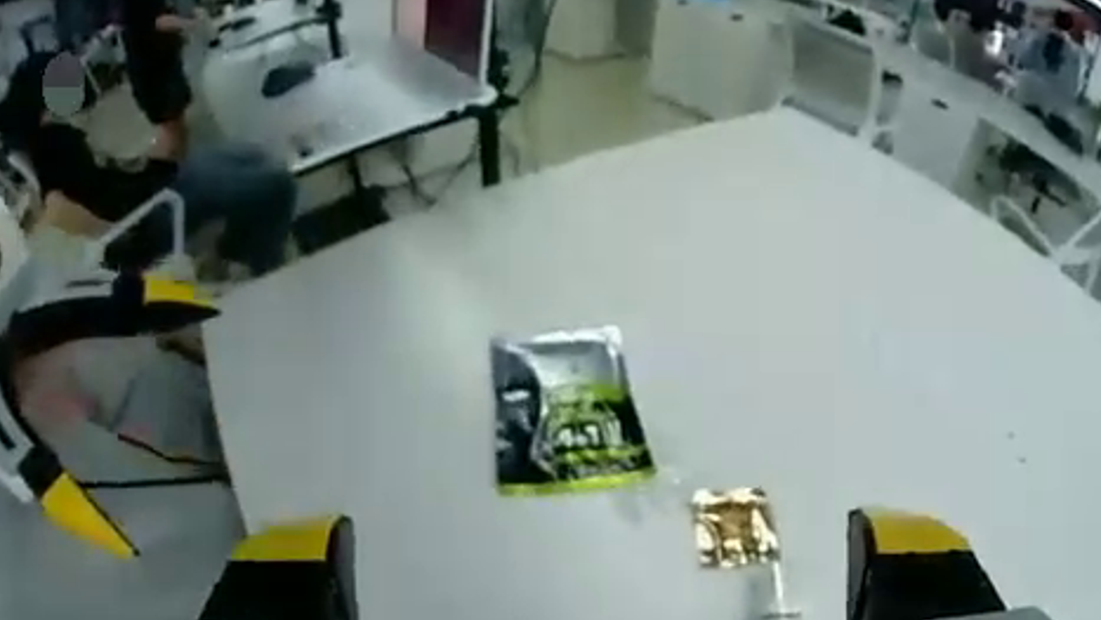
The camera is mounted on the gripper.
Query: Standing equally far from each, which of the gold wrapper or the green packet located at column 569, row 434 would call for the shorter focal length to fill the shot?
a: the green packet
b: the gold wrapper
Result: a
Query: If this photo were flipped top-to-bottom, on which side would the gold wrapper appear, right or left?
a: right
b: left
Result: a
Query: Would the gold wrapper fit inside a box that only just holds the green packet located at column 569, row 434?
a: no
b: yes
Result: b
